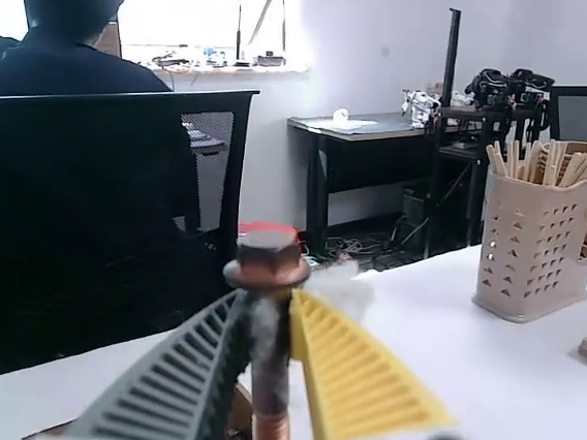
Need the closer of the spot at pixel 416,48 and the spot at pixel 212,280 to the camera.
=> spot at pixel 212,280
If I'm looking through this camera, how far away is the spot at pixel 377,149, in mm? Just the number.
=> 2173
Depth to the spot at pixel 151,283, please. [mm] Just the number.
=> 836
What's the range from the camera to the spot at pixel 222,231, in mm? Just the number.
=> 875
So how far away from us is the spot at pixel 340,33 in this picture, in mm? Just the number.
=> 2155
